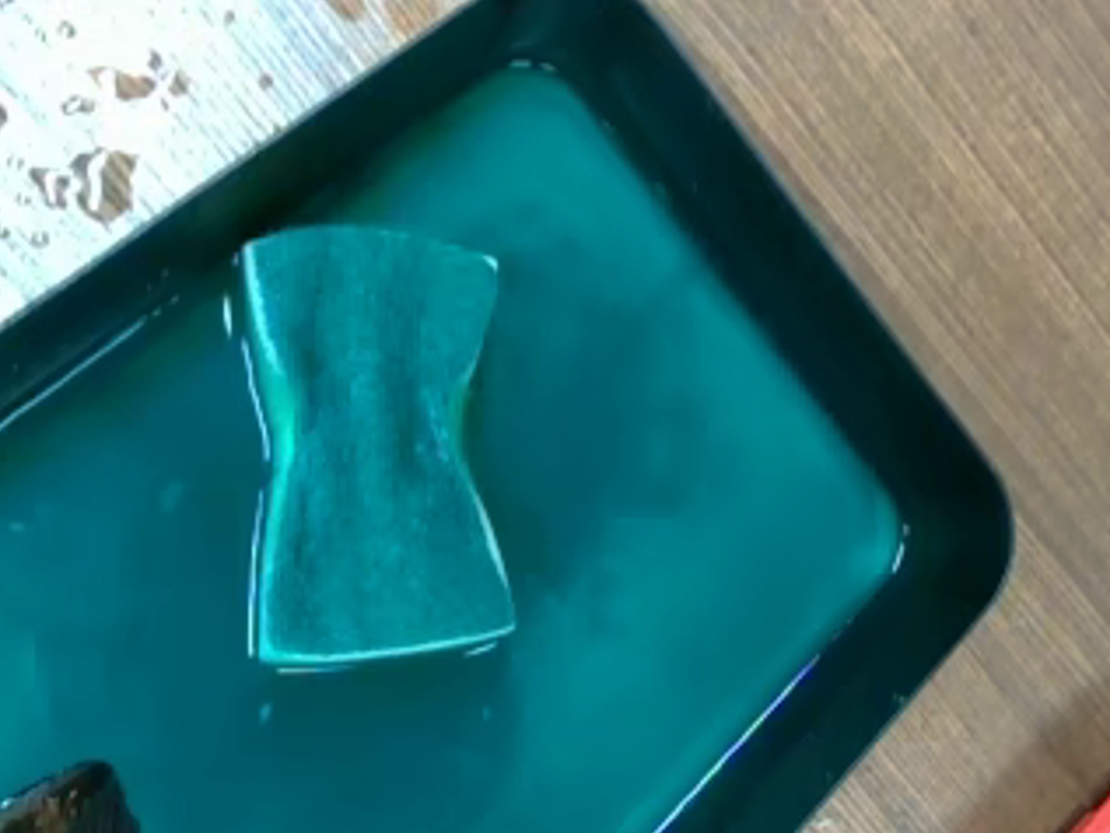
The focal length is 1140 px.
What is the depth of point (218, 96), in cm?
25.9
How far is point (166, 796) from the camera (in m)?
0.240
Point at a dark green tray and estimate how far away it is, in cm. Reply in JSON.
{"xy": [555, 19], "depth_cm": 27.1}
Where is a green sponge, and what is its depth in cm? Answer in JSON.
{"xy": [369, 299], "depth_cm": 23.8}
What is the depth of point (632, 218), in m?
0.295
